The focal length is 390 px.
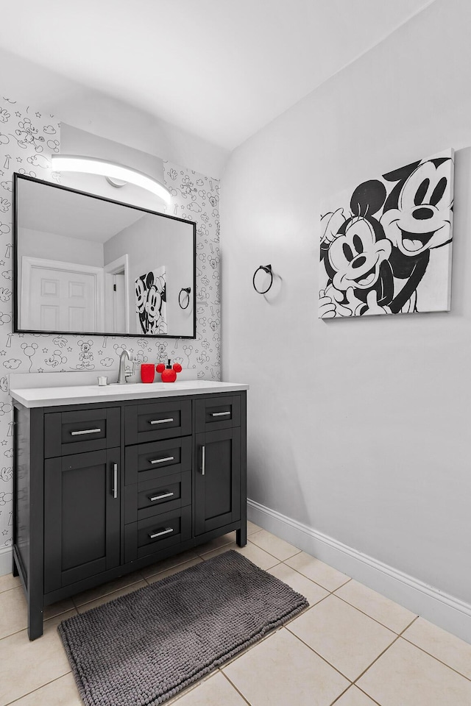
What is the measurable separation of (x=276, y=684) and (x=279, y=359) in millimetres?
1499

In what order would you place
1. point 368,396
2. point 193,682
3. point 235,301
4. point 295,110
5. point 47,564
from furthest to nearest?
point 235,301 > point 295,110 > point 368,396 > point 47,564 > point 193,682

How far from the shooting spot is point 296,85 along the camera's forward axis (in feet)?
6.74

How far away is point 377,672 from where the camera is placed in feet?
4.33

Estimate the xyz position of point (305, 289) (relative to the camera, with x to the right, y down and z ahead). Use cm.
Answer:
(39, -35, 215)

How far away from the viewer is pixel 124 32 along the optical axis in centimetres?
171

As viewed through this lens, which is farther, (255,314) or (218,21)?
(255,314)

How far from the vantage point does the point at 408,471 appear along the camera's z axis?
5.48 feet

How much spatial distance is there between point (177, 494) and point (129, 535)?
279 mm

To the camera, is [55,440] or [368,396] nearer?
[55,440]

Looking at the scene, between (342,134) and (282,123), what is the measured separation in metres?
0.50

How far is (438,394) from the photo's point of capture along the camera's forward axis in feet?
5.12

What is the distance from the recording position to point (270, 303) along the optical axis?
2389mm

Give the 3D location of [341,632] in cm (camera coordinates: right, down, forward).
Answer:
(42, 110, 151)

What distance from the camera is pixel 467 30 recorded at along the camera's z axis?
1.46m

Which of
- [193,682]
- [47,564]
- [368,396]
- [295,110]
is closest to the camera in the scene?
[193,682]

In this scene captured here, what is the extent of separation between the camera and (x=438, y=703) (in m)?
1.20

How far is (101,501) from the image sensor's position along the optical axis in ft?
5.43

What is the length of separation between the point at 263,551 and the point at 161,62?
8.45 feet

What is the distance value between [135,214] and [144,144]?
445mm

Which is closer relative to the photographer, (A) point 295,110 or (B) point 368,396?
(B) point 368,396

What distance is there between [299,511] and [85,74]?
101 inches

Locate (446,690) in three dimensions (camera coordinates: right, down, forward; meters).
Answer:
(0.68, 1.09, 1.25)
